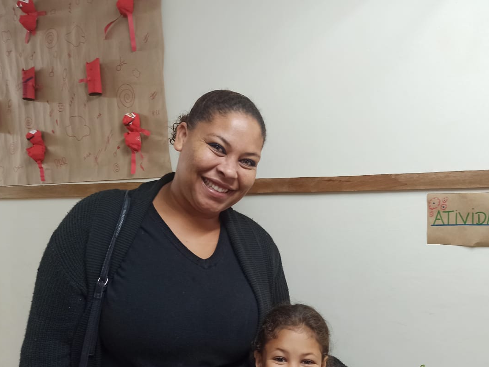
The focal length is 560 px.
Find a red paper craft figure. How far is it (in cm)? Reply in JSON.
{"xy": [133, 136], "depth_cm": 138.6}
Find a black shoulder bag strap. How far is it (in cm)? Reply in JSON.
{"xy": [96, 305], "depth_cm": 95.4}
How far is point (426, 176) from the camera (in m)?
1.182
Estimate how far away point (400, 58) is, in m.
1.190
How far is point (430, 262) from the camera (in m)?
1.213
